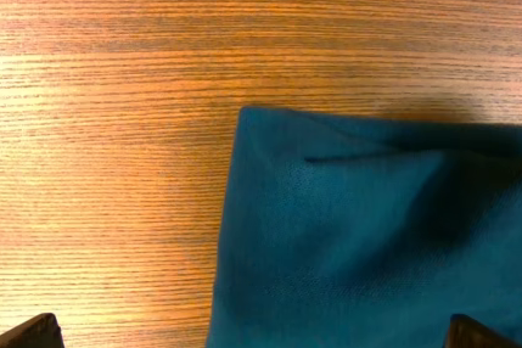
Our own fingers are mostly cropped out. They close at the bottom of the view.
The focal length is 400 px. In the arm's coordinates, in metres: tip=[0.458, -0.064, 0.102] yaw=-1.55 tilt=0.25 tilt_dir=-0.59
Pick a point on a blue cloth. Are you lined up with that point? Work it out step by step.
Blue cloth: at (405, 223)
Spot straight below the gripper: (221, 206)
Gap right in the image ≈ 0.097 m
Gap up in the image ≈ -0.009 m
Image right, in the arm's axes = (cos(yaw), sin(yaw)) = (cos(-1.55), sin(-1.55)) = (0.021, -1.000)
Image up, in the arm's axes = (-sin(yaw), cos(yaw)) = (1.000, 0.021)
Move = gap right × image right + gap up × image up = 0.097 × (0.021, -1.000) + (-0.009) × (1.000, 0.021) = (-0.007, -0.097) m
Target = tip + move = (0.458, -0.064) + (-0.007, -0.097) = (0.451, -0.161) m
Distance to move = √((-0.007)² + (-0.097)²) = 0.097 m
Lined up (within 0.02 m)? 0.097 ≥ 0.02, so no
